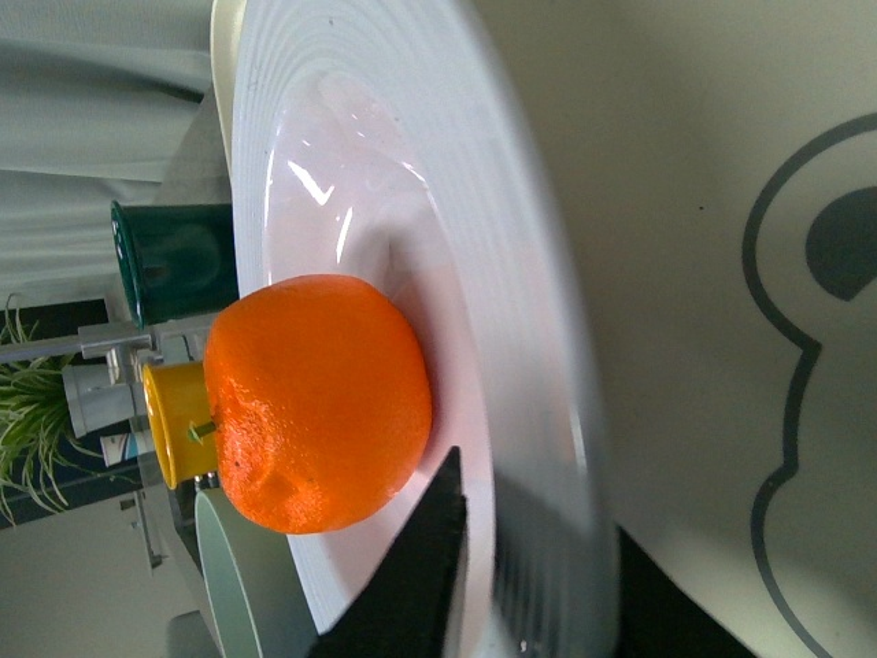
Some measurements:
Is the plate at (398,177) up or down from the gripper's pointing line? up
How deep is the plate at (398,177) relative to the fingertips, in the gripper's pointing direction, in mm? 74
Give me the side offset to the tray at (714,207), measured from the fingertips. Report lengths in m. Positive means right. 0.034
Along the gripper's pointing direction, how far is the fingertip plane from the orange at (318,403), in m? 0.030
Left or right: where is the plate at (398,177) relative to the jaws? left
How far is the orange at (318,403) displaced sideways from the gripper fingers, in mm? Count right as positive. -37
